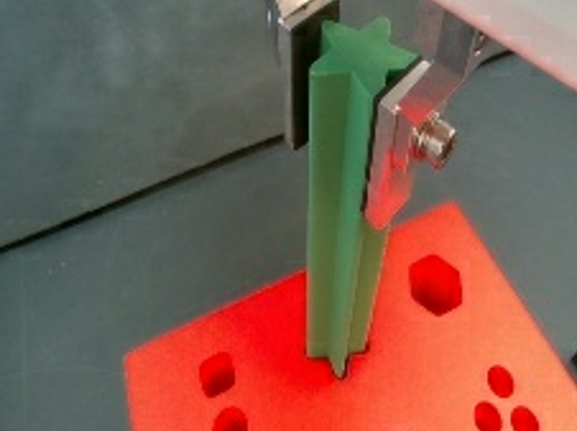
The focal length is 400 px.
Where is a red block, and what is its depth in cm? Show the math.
Location: (435, 427)
Edges: (128, 386), (575, 386)
Apparent size = 575 - 128 = 447 px
True size ≈ 24.9 cm
Distance from the camera = focal length · true size / apparent size = 400 · 24.9 / 447 = 22.3 cm
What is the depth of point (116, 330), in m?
0.289
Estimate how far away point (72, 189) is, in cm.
32.7
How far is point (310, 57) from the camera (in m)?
0.134
